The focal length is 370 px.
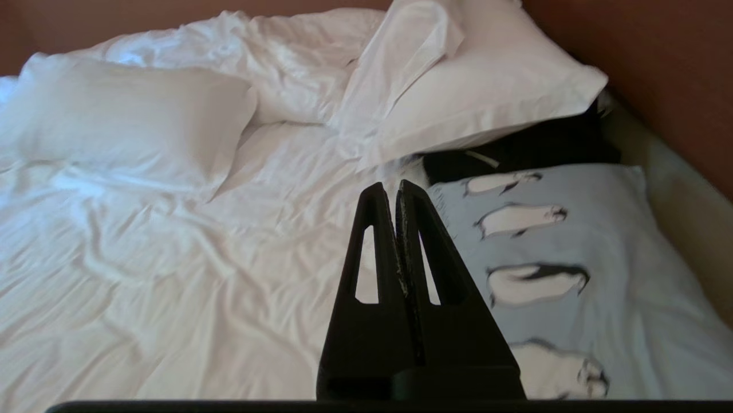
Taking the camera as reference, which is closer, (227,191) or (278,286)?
(278,286)

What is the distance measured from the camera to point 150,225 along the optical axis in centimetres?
82.3

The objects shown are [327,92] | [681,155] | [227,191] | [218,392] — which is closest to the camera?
[218,392]

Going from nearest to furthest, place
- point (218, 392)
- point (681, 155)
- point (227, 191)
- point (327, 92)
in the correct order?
point (218, 392)
point (681, 155)
point (227, 191)
point (327, 92)

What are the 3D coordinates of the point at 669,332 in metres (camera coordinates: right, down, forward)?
(0.309, 0.126, 0.371)

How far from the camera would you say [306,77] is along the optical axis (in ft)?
3.46

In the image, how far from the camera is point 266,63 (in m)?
1.12

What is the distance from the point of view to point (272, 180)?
3.004ft

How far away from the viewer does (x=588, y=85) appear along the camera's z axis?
0.65 meters

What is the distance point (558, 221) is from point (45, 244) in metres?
1.02

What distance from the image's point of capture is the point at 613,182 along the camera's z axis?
22.87 inches

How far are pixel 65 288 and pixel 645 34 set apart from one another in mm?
1218

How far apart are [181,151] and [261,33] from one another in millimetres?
547

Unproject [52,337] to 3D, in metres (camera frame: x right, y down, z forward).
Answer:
(-0.533, 0.217, 0.619)

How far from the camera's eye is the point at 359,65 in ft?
3.38

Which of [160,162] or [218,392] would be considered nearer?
[218,392]

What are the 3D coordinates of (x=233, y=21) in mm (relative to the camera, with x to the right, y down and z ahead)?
(-495, -698, 1359)

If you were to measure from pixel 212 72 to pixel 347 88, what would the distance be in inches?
15.80

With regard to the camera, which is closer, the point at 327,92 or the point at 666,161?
the point at 666,161

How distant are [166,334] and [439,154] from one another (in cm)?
64.0

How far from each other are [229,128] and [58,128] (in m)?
0.45

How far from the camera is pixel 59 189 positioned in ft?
3.15

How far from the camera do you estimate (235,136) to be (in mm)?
1022
